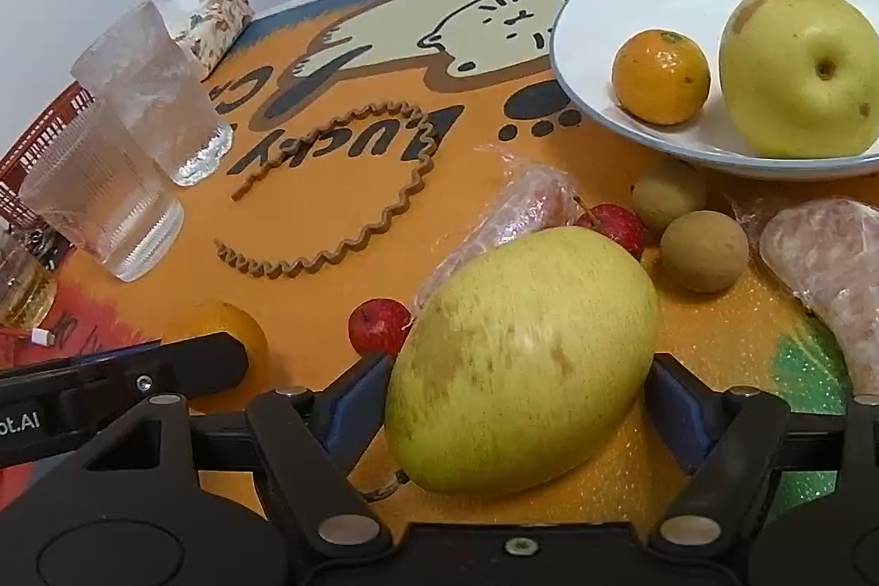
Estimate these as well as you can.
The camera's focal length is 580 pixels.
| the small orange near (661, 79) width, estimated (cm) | 3.8 |
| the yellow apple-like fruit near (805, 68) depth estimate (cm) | 14.9 |
